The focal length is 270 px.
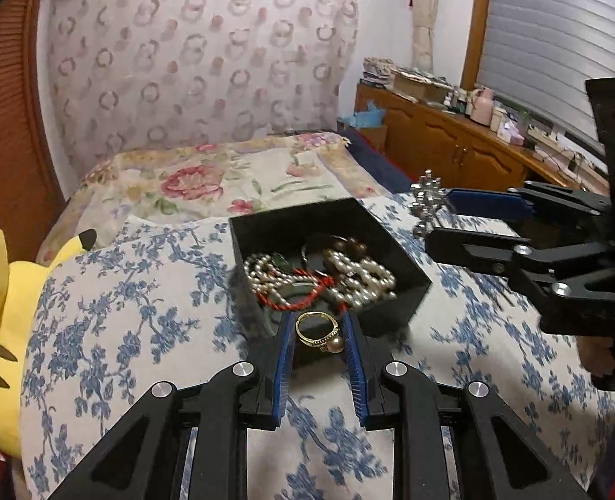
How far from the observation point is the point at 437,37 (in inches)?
56.33

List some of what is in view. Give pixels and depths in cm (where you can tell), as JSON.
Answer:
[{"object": "red cord", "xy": [307, 299]}, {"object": "black box", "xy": [402, 307], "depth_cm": 19.1}, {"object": "blue-flowered bedspread", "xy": [144, 303], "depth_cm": 22.2}, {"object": "pearl", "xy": [319, 332]}]

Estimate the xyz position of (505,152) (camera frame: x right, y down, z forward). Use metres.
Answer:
(0.966, -0.484, 1.006)

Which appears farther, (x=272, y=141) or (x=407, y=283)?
(x=272, y=141)

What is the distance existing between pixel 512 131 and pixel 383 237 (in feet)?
4.693

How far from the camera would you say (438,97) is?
55.97 inches

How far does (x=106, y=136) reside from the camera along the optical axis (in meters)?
1.415

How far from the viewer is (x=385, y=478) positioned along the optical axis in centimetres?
12.7

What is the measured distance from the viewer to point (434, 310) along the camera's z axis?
238 mm

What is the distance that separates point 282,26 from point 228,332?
2047mm

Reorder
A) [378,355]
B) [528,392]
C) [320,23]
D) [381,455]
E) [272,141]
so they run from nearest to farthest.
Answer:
1. [378,355]
2. [381,455]
3. [528,392]
4. [272,141]
5. [320,23]

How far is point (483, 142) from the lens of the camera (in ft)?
3.649

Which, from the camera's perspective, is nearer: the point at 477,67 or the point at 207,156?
the point at 207,156

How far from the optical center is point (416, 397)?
2.51 inches

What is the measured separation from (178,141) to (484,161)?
1.982 m

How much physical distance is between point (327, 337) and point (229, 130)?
2.039m

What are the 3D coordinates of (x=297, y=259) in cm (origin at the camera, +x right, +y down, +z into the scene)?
(-1.0, 1.0, 27.7)

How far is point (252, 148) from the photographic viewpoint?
47.50 inches
